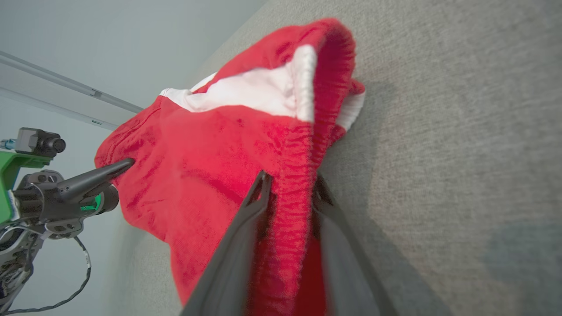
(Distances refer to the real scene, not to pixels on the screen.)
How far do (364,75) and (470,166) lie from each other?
0.198 ft

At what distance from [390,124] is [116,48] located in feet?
2.615

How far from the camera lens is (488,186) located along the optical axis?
0.208 feet

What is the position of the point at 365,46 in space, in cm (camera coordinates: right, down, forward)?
(4.3, -5.7, 11.0)

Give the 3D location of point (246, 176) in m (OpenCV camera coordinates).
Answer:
(-0.018, 0.011, 0.116)

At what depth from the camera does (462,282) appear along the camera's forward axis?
6.2 cm

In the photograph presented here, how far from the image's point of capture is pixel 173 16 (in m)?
0.533

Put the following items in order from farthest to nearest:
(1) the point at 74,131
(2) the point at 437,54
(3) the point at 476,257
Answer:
1. (1) the point at 74,131
2. (2) the point at 437,54
3. (3) the point at 476,257

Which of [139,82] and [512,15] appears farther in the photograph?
[139,82]

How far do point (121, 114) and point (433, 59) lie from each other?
1.022 metres

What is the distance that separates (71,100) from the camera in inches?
29.41

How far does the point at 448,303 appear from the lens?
6.3 cm

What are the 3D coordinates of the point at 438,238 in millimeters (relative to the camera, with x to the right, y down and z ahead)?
(51, 26, 68)

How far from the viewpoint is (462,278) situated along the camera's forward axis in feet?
0.203

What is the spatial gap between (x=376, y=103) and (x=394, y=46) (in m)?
0.029

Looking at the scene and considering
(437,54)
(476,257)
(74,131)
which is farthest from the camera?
(74,131)

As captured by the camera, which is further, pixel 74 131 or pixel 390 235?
pixel 74 131

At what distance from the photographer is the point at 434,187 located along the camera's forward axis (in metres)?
0.073

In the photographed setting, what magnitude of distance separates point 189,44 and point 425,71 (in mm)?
676

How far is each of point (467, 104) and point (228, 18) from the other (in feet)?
1.987

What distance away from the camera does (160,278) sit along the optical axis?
0.207 metres

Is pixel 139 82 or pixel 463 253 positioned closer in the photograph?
pixel 463 253

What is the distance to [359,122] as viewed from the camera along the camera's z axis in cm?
9.9
